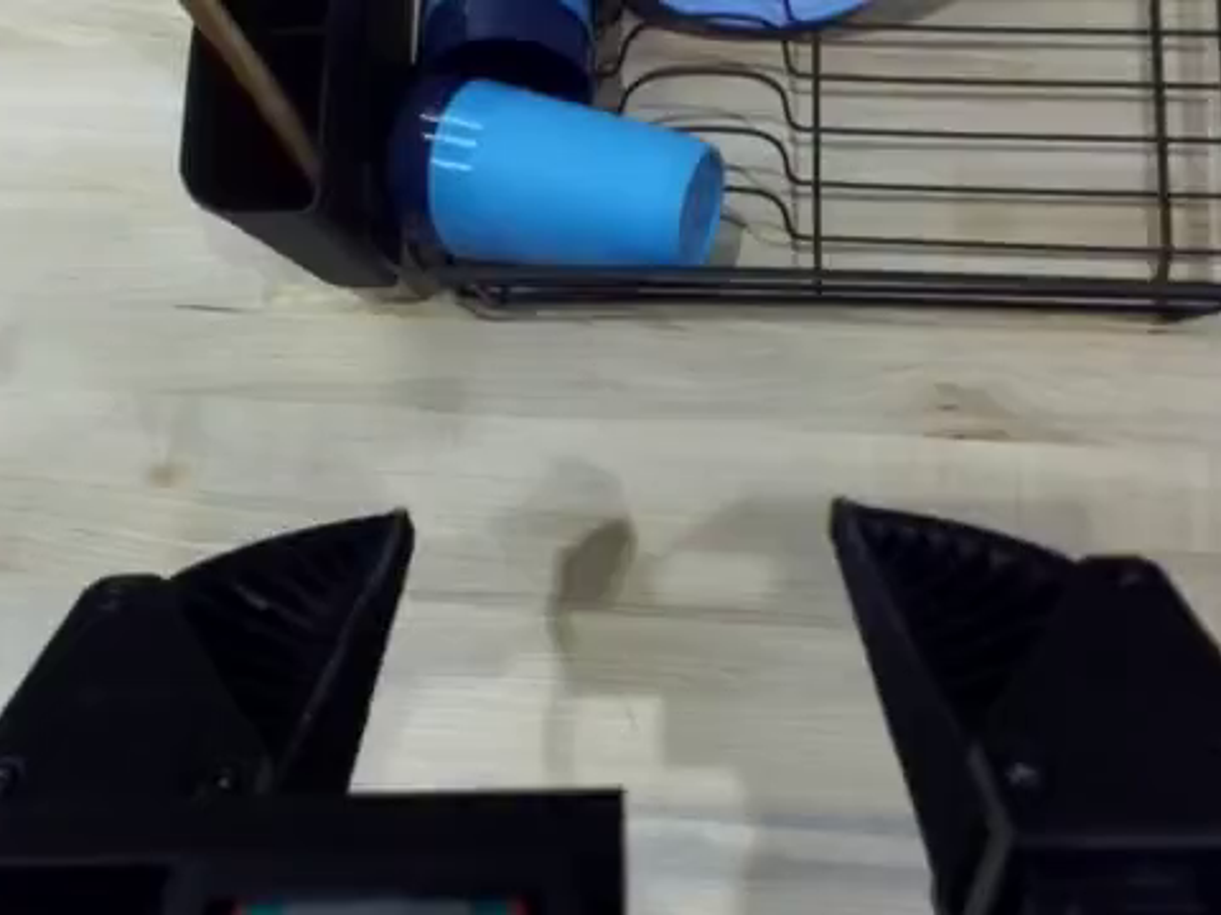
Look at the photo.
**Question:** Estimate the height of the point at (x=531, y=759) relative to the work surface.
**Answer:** approximately 0.000 m

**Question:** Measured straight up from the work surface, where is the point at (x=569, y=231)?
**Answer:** approximately 0.093 m

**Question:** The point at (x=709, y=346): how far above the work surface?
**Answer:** approximately 0.000 m

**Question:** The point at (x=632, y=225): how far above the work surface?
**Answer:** approximately 0.101 m

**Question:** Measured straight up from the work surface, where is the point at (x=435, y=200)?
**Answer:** approximately 0.088 m

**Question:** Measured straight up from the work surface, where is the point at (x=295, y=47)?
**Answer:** approximately 0.112 m

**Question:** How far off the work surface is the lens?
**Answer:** approximately 0.437 m

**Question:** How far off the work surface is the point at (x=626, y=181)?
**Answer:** approximately 0.107 m

